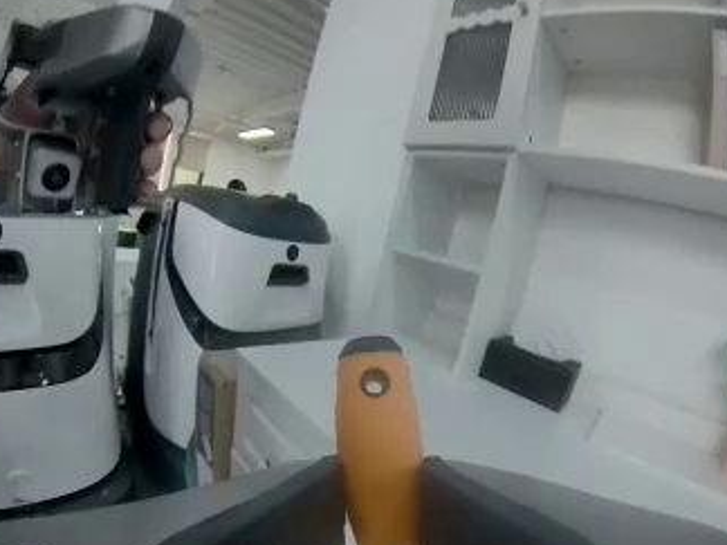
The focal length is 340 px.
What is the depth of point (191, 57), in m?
0.124
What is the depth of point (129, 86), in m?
0.108
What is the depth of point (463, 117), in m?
0.706
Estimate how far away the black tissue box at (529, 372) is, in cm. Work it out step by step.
Actual size ≈ 19.8 cm
Opposite edges: (485, 357), (570, 387)
Size in the image = √((570 - 485)² + (387 - 357)²) = 90 px
Depth = focal length · actual size / size in the image = 340 · 19.8 / 90 = 74.8 cm
